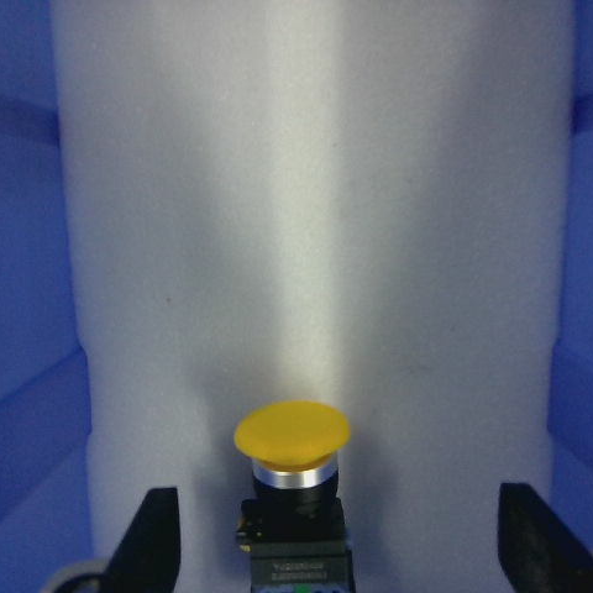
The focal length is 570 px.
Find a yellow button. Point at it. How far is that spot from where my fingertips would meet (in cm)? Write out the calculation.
Where the fingertips would meet: pixel (336, 503), depth ≈ 16.0 cm
Yellow button: pixel (289, 435), depth ≈ 19.8 cm
Forward = object depth − fingertip depth = 19.8 − 16.0 = 3.8 cm
Right of the fingertips ≈ -1.3 cm
Down from the fingertips ≈ -1.0 cm
Straight-line distance = √(forward² + right² + down²) = √(3.8² + (-1.3)² + (-1.0)²) = 4.1 cm
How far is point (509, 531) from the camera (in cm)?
14.1
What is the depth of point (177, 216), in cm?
20.9
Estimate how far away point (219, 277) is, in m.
0.212
